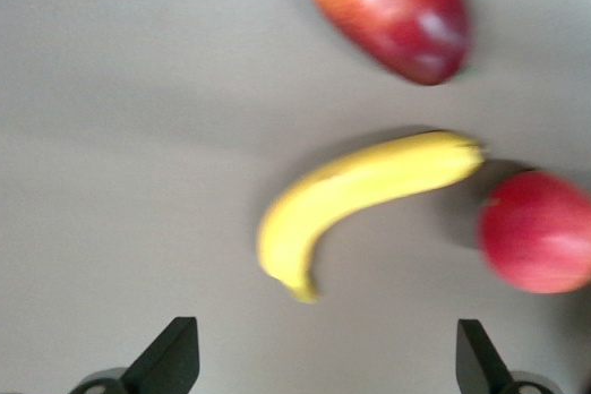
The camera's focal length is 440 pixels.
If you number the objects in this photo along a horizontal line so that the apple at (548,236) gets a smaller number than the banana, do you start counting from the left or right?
right
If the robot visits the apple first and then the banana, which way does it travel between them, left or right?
left
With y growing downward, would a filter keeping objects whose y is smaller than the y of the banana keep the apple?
no
